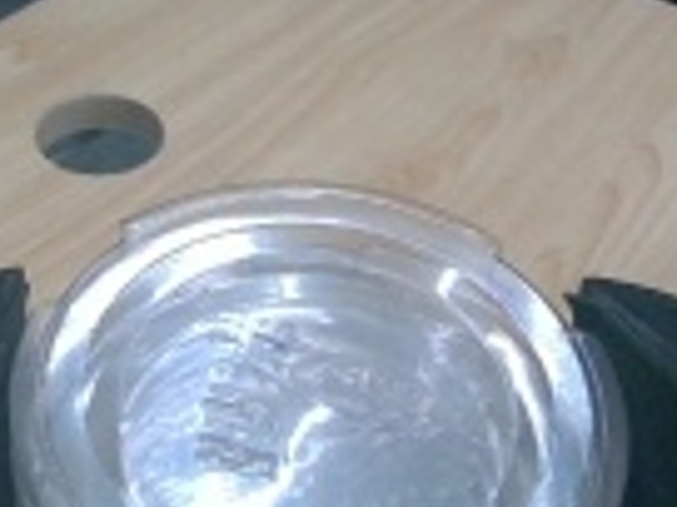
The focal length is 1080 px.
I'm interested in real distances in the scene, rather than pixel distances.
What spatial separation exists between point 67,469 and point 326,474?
0.021m

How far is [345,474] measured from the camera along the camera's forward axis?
0.089 metres

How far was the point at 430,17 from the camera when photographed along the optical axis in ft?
1.659

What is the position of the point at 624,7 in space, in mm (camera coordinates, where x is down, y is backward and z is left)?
(-113, -529, -130)

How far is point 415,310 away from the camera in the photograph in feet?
0.334

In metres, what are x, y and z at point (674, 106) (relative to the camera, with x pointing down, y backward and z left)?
(-0.060, -0.476, -0.137)

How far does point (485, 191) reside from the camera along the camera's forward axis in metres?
0.424

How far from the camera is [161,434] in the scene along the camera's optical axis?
89 mm

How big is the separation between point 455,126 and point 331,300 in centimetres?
35.5

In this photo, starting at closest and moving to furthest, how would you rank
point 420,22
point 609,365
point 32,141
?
1. point 609,365
2. point 32,141
3. point 420,22

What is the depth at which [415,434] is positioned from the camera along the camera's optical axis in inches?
3.64

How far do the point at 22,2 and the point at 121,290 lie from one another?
5.016ft

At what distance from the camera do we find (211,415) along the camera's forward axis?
9.2 cm

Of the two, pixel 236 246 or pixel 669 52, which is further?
pixel 669 52

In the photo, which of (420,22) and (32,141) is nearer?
(32,141)

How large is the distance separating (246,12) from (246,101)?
6.6 cm

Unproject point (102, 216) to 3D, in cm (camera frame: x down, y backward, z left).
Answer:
(-1.3, -38.7, 8.6)

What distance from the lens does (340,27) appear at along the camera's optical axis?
491 mm

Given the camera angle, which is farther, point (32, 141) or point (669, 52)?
point (669, 52)

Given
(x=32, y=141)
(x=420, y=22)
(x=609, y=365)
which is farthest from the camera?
(x=420, y=22)

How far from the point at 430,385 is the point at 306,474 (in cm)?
1.5

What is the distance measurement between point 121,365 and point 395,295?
0.088 ft

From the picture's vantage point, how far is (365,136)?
1.437ft
